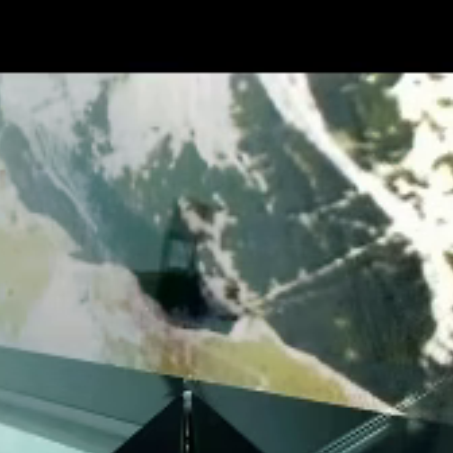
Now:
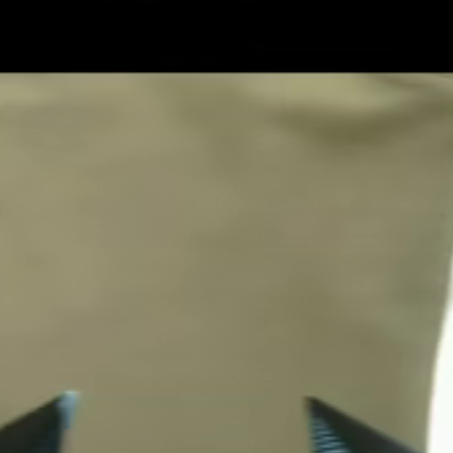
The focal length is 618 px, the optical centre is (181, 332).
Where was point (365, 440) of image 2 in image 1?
on the gripper
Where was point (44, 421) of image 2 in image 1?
on the gripper
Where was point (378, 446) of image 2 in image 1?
on the gripper
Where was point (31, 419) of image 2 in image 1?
on the gripper
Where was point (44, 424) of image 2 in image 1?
on the gripper
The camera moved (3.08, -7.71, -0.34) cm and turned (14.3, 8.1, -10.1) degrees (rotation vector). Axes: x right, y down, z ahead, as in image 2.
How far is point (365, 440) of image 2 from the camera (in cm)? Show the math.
In image 1: it moves with the camera, so can't triangulate
Estimated depth ≈ 16.3 cm
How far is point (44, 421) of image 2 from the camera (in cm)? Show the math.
In image 1: it moves with the camera, so can't triangulate
Estimated depth ≈ 17.5 cm
